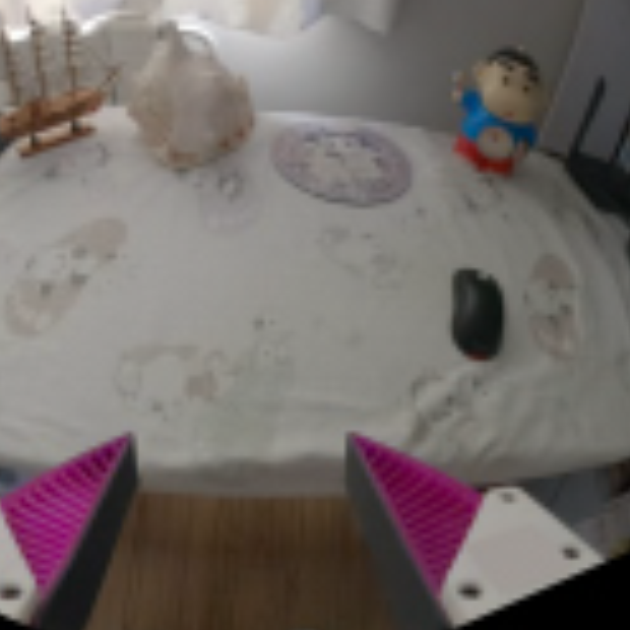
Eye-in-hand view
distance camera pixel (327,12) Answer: 76.9 cm
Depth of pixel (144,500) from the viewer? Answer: 106.6 cm
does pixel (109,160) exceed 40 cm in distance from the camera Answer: yep
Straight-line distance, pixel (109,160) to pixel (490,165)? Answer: 62.9 cm
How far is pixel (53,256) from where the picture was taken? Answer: 46.5 cm
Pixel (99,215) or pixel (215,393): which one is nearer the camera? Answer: pixel (215,393)
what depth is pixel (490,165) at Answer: 70.4 cm
